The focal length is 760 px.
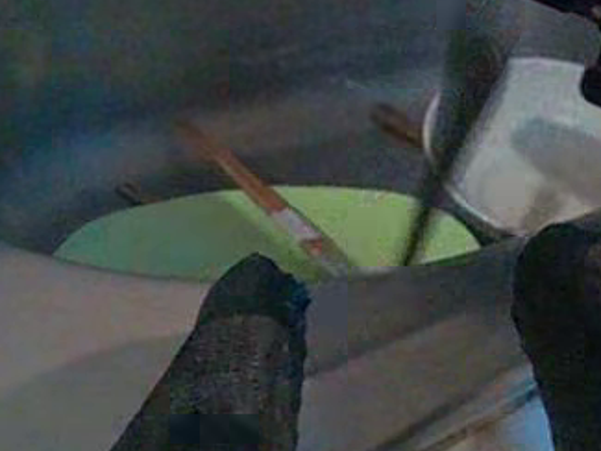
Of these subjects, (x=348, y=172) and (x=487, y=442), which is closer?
(x=487, y=442)

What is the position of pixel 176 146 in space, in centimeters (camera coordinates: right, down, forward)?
(-7.8, -4.9, 47.7)

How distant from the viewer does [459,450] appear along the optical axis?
11.9cm

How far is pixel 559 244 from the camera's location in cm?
9.2

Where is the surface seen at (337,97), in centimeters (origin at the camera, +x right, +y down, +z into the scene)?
(2.7, -9.1, 53.3)

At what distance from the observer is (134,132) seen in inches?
18.64

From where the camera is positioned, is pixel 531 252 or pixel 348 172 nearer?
pixel 531 252

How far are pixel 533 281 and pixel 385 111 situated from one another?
440 mm

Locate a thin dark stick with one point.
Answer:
[426, 191]

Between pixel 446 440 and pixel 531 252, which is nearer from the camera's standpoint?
pixel 531 252

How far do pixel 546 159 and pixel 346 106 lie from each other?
148 mm

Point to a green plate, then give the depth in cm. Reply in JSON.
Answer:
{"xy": [256, 237], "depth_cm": 40.0}

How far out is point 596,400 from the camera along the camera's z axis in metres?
0.073

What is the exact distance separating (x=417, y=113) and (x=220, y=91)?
0.138 metres

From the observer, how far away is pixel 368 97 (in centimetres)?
53.7

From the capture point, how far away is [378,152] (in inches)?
19.47

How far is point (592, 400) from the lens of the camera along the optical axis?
2.88 inches

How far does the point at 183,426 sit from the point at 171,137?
427 mm

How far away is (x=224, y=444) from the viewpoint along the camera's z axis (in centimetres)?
6.6
